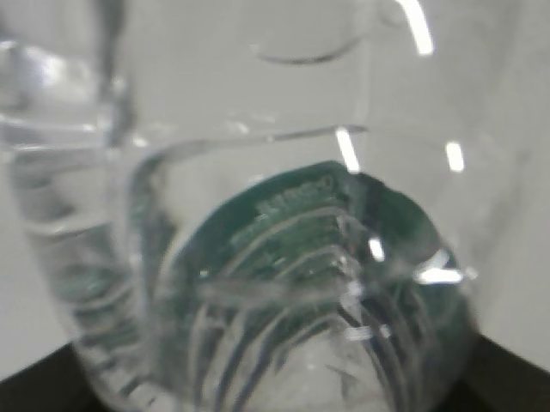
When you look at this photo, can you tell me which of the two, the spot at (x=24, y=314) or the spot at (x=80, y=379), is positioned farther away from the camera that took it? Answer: spot at (x=24, y=314)
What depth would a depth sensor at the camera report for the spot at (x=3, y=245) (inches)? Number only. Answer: 11.2
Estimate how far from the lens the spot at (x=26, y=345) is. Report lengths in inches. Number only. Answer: 12.3
